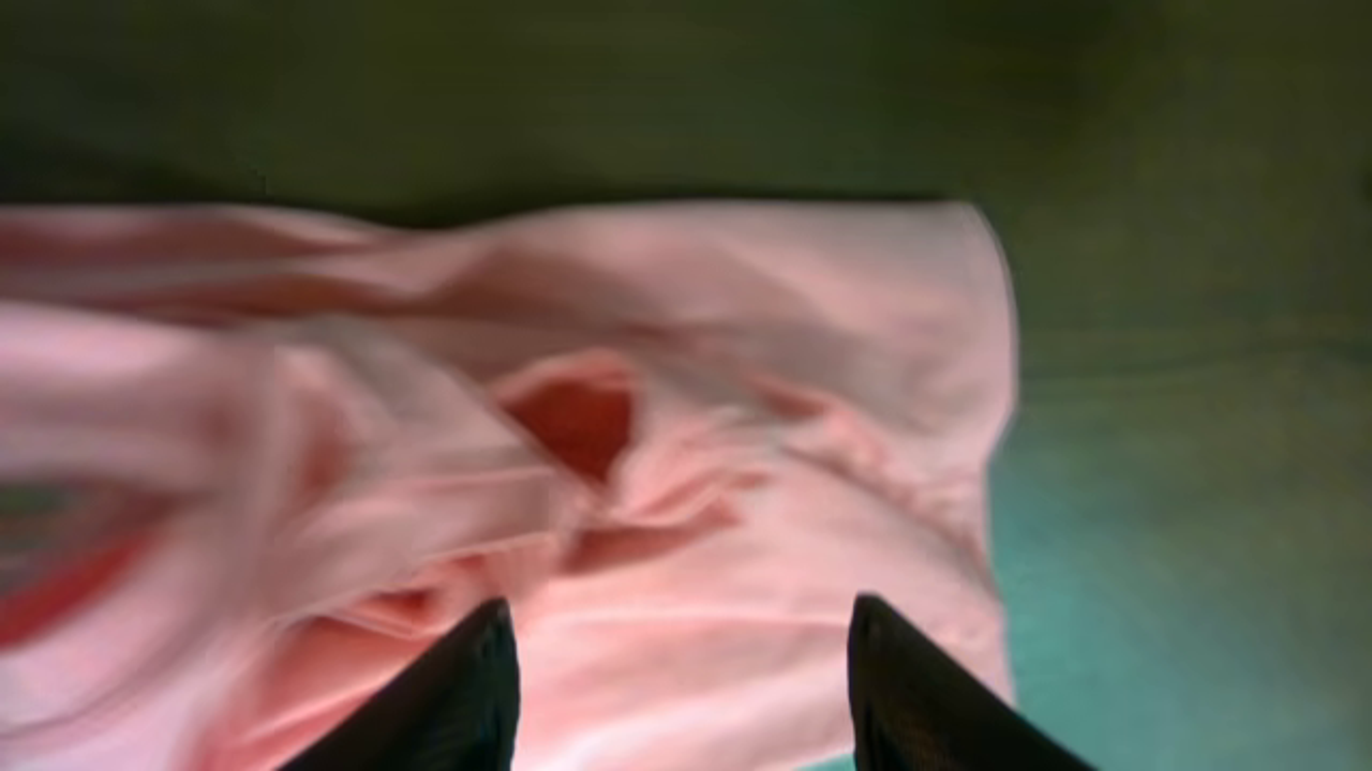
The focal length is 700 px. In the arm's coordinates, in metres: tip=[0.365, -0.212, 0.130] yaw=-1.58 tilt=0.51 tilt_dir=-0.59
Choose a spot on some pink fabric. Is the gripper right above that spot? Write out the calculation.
Pink fabric: pixel (631, 416)
Spot straight below the gripper: (582, 505)
Gap right in the image ≈ 0.014 m
Gap up in the image ≈ 0.022 m
Image right, in the arm's axes = (cos(yaw), sin(yaw)) = (cos(-1.58), sin(-1.58)) = (-0.009, -1.000)
Image up, in the arm's axes = (-sin(yaw), cos(yaw)) = (1.000, -0.009)
Move = gap right × image right + gap up × image up = 0.014 × (-0.009, -1.000) + 0.022 × (1.000, -0.009) = (0.022, -0.014) m
Target = tip + move = (0.365, -0.212) + (0.022, -0.014) = (0.387, -0.226) m
Distance to move = √(0.022² + (-0.014)²) = 0.026 m
Lined up (within 0.02 m)? 0.026 ≥ 0.02, so no
